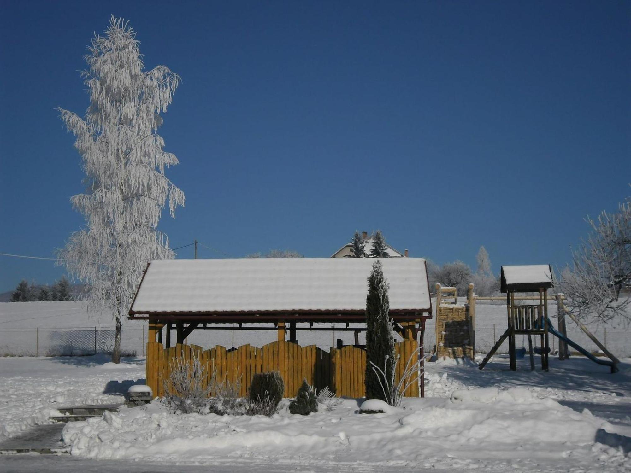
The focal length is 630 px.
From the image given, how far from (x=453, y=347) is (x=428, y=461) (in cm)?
2042

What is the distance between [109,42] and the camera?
26.9m

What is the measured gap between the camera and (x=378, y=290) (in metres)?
13.4

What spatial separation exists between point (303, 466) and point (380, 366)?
4.26 metres

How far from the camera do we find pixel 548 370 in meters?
23.6

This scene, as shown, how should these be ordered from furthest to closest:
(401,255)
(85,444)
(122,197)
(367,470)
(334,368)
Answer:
(401,255) > (122,197) > (334,368) > (85,444) > (367,470)

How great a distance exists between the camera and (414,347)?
50.2 ft

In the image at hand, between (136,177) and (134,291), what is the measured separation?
475cm

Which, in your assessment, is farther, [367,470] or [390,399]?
[390,399]

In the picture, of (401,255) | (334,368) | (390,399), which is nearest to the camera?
(390,399)

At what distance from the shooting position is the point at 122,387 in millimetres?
18672

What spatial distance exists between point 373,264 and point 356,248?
56.5 metres

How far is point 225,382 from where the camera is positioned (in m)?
15.5

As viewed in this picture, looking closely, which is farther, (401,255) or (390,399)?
(401,255)

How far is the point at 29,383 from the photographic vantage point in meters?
21.0

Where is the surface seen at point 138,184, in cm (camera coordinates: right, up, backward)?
(-745, 220, -2631)

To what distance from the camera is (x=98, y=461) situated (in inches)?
388

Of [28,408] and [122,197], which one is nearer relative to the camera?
[28,408]

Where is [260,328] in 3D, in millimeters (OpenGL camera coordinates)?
(-1797, -2985, -20297)

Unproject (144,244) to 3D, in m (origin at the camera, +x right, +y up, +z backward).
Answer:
(-7.00, -0.34, -25.59)

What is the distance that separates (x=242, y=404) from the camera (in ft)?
43.1

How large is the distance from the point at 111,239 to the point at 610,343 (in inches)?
1175

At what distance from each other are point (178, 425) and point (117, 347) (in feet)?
54.3
